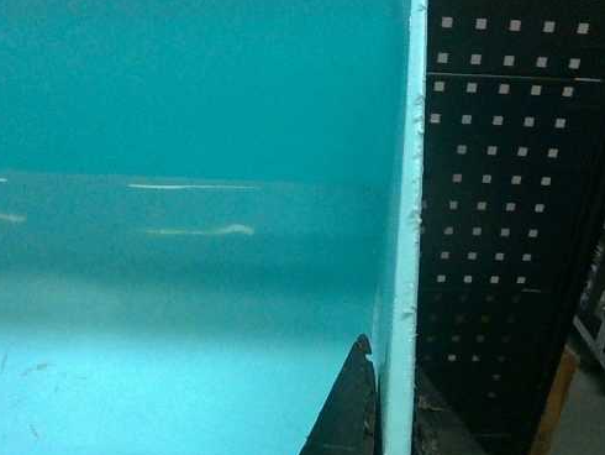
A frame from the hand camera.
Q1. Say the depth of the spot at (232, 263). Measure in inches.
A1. Around 7.9 in.

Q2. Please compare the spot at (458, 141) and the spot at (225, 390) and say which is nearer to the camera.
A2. The spot at (225, 390).

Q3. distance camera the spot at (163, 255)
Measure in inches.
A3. Around 8.2 in.

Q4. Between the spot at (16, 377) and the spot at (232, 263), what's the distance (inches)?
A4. Around 3.5 in.

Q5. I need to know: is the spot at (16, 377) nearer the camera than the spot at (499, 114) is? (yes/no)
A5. Yes.

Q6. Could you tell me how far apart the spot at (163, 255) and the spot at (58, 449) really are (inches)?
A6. Around 3.1 in.

